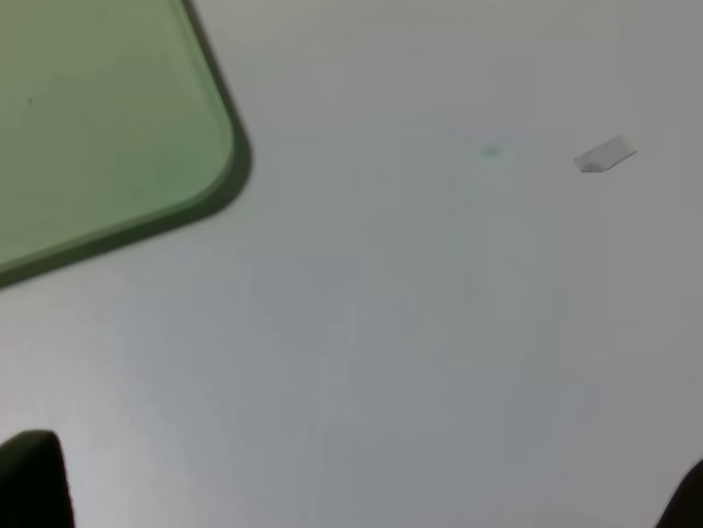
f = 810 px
Does the camera see the tray near [56, 116] at a greater distance than the point at [423, 428]? (Y/N)
Answer: Y
Distance from camera: which is greater, the point at [429, 130] or the point at [282, 479]?
Answer: the point at [429, 130]
Calculate the distance from the tray near [56, 116] to the point at [282, 479]. (in millimetres) A rough figure will do.
Answer: 206 mm
